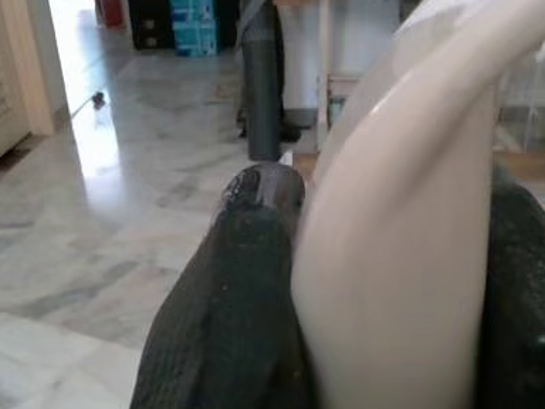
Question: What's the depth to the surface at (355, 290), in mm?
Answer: 57 millimeters

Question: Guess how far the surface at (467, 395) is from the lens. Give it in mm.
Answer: 63 millimeters

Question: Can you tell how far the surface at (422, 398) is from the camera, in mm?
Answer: 61 millimeters

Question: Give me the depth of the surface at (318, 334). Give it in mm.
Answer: 61 millimeters

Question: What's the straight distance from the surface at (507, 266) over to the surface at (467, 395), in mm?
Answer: 15 millimeters

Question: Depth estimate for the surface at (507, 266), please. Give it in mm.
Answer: 63 millimeters

